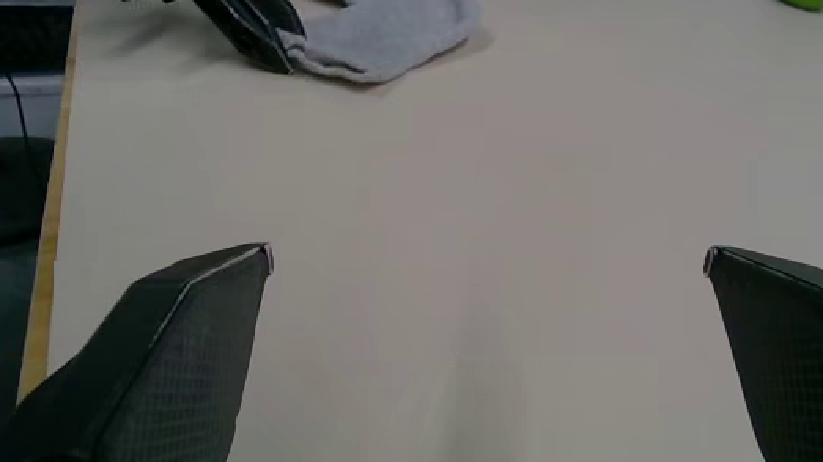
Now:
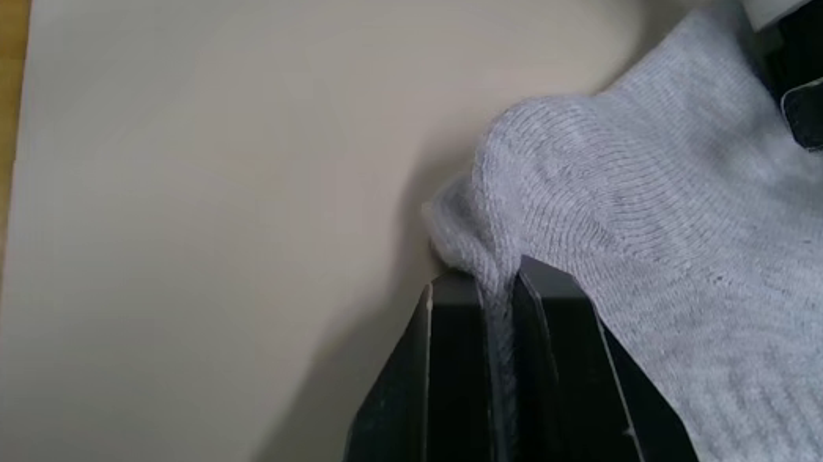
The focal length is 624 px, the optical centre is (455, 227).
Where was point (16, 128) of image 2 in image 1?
[53, 349]
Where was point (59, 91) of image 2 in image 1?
[73, 327]
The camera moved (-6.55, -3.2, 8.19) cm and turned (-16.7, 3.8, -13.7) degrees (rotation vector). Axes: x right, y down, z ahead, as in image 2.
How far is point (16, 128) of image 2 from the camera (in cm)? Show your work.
Same point in image 1: (53, 349)
Lens distortion: small
Without the rotation = (53, 349) rotated by (16.7, -3.8, 13.7) degrees = (-8, 59)
Parallax in y = 59 − 128 = -69 px
Pixels from centre = 59 − 227 = -168 px
Depth = (focal length × move down − pixels from centre × move ahead) / parallax = (624 × (-3.2) − (-168) × 8.19) / (-69) = (-1996.8 − (-1375.92)) / (-69) = -620.88 / (-69) = 9.0 cm
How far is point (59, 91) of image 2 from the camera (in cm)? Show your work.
Same point in image 1: (73, 327)
Lens distortion: small
Without the rotation = (73, 327) rotated by (16.7, -3.8, 13.7) degrees = (15, 41)
Parallax in y = 41 − 91 = -50 px
Pixels from centre = 41 − 227 = -186 px
Depth = (focal length × move down − pixels from centre × move ahead) / parallax = (624 × (-3.2) − (-186) × 8.19) / (-50) = (-1996.8 − (-1523.34)) / (-50) = -473.46 / (-50) = 9.5 cm
